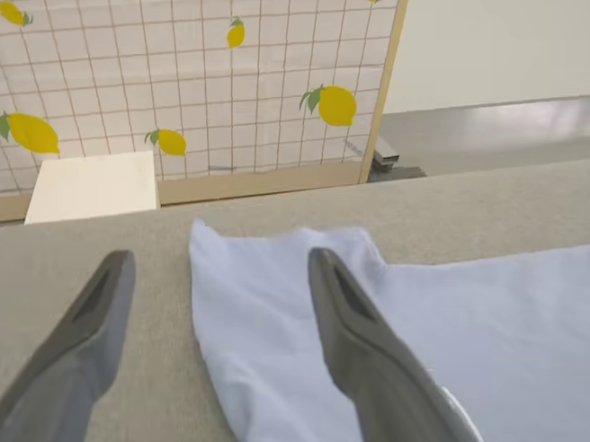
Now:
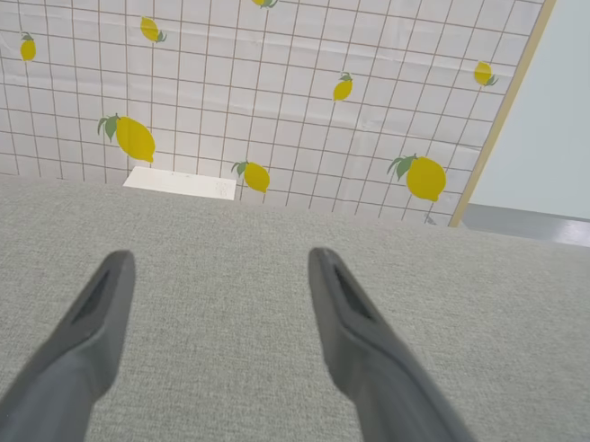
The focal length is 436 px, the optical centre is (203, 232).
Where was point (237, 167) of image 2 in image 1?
[150, 137]
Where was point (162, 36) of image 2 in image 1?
[28, 18]
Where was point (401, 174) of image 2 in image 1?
[313, 107]
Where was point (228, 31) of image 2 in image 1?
out of view
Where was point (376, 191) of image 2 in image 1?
[293, 129]
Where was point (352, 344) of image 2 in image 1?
on the gripper
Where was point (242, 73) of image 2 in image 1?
[127, 39]
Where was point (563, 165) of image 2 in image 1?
[462, 58]
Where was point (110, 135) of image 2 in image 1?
[4, 135]
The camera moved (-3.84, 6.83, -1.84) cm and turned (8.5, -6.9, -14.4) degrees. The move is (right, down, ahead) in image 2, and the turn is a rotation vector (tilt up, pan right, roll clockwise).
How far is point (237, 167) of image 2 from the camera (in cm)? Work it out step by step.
Same point in image 1: (150, 137)
Lens distortion: small
With the camera's turn undone = (150, 137) rotated by (-8.5, 6.9, 14.4) degrees = (219, 199)
Parallax in y = 199 - 167 = 32 px
Pixels from centre = 199 - 232 = -33 px
Depth = (focal length * move down - pixels from centre * move ahead) / parallax = (436 * 6.83 - (-33) * (-1.84)) / 32 = (2977.88 - 60.72) / 32 = 2917.16 / 32 = 91.2 cm
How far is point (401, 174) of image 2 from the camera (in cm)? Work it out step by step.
Same point in image 1: (313, 107)
Lens distortion: small
With the camera's turn undone = (313, 107) rotated by (-8.5, 6.9, 14.4) degrees = (387, 208)
Parallax in y = 208 - 174 = 34 px
Pixels from centre = 208 - 232 = -24 px
Depth = (focal length * move down - pixels from centre * move ahead) / parallax = (436 * 6.83 - (-24) * (-1.84)) / 34 = (2977.88 - 44.16) / 34 = 2933.72 / 34 = 86.3 cm
